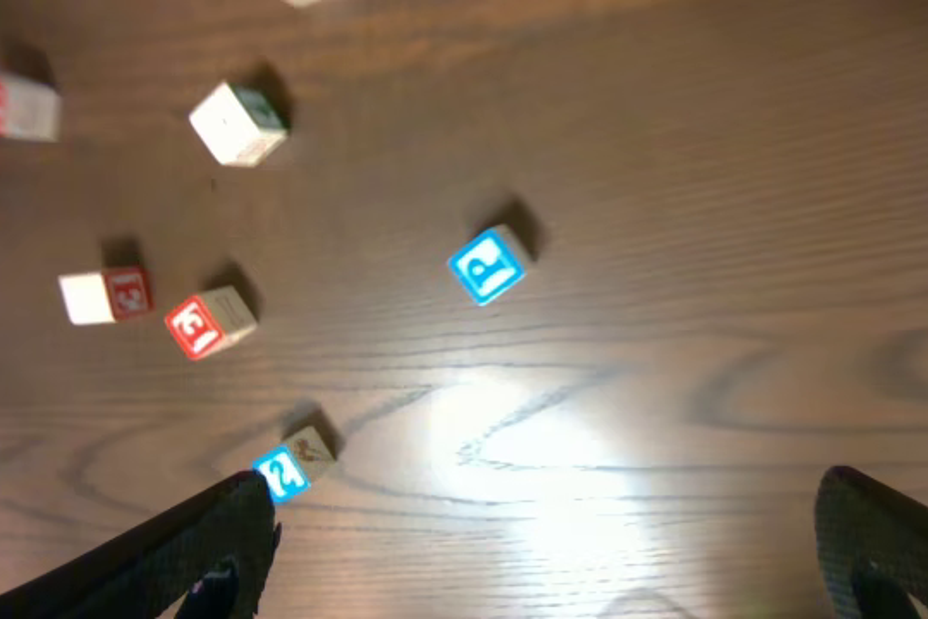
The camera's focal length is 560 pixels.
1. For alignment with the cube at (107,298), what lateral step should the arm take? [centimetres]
Close to 25.8 centimetres to the left.
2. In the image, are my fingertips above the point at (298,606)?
Yes.
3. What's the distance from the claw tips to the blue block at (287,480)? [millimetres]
The blue block at (287,480) is 288 millimetres away.
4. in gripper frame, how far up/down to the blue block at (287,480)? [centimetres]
The TCP, moving up or down in the tool frame to center on the blue block at (287,480), needs to go 16.1 centimetres down.
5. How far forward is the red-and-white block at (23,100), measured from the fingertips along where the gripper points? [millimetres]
That'd be 272 millimetres.
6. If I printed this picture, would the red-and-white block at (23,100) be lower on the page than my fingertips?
No.
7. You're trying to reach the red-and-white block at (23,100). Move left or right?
Left, that's it.
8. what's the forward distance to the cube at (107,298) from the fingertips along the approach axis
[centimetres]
Estimated 22.8 centimetres.
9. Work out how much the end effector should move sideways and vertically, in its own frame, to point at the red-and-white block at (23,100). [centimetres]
Shift 30.3 centimetres to the left and 4.6 centimetres up.
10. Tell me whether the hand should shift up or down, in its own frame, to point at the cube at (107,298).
In the gripper's own frame, pointing straight at the cube at (107,298) requires the gripper to move down.
